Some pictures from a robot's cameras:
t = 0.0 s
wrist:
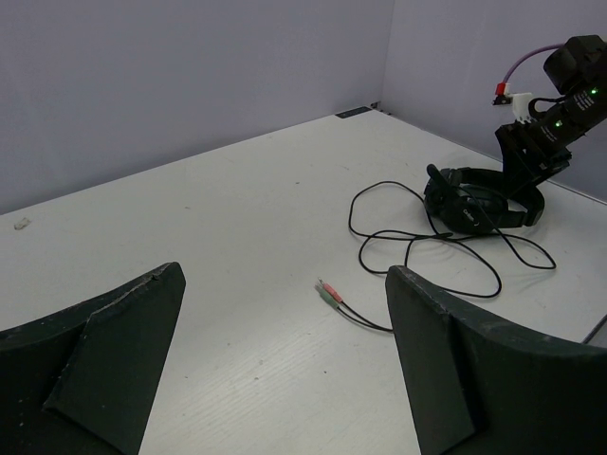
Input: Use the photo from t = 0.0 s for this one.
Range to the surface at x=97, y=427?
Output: 3.5 inches.
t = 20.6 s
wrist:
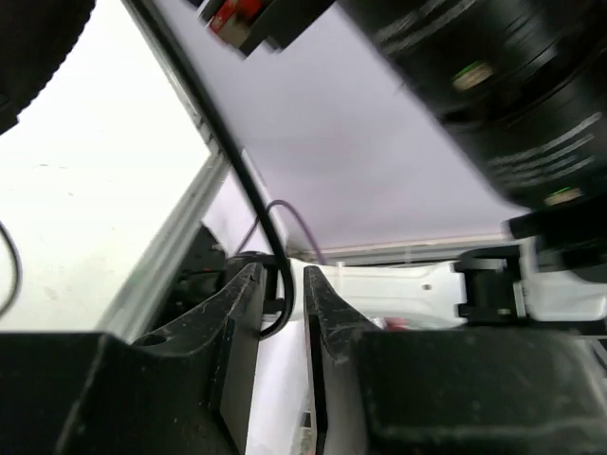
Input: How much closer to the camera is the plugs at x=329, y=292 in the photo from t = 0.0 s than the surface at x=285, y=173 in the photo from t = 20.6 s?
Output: 8.0 inches.
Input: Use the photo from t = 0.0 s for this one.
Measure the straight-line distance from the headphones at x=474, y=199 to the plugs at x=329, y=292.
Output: 10.3 inches.
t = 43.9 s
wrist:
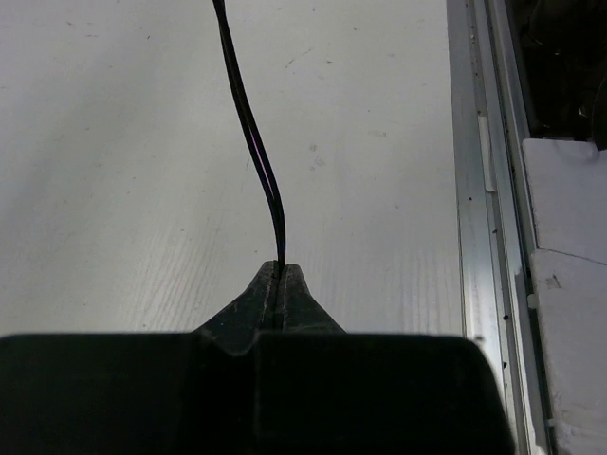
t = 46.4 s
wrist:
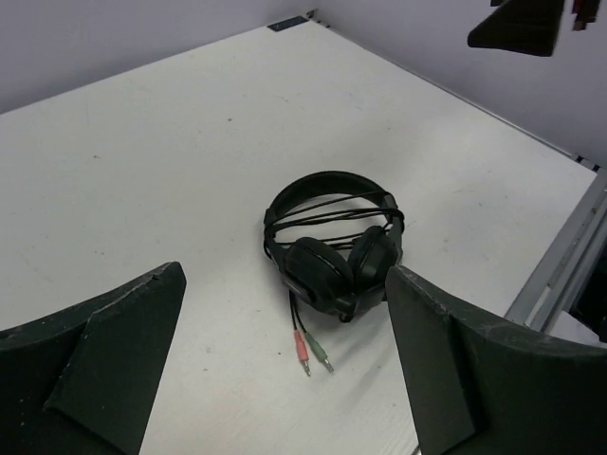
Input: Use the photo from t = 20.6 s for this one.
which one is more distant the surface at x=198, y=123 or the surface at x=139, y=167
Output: The surface at x=198, y=123.
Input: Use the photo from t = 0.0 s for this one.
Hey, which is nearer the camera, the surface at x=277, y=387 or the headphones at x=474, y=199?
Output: The surface at x=277, y=387.
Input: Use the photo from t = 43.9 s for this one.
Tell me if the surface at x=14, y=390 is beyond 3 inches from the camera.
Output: No.
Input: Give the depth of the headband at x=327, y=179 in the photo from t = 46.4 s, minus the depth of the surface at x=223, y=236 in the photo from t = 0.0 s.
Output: -3.9 inches.
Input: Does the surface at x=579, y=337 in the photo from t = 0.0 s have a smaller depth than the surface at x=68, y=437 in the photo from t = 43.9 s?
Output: No.
